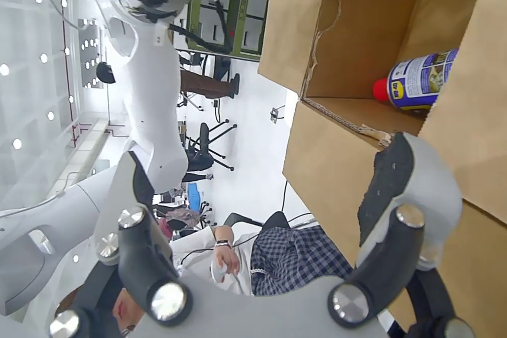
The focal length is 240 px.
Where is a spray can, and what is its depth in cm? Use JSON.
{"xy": [412, 85], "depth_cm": 27.0}
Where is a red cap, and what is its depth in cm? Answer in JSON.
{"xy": [379, 88], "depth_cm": 32.8}
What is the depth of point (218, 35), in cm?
188.7
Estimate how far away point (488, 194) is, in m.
0.132
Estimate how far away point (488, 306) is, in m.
0.131
